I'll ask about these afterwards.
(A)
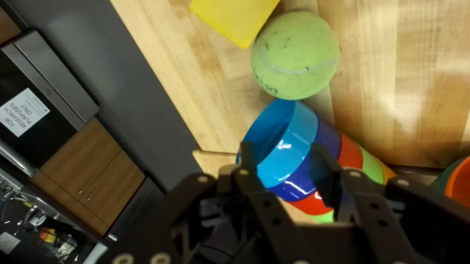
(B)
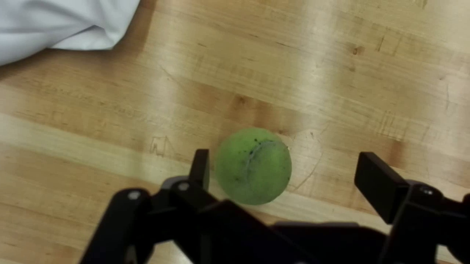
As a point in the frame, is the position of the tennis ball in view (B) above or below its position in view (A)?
Below

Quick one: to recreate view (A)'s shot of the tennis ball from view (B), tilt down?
Yes

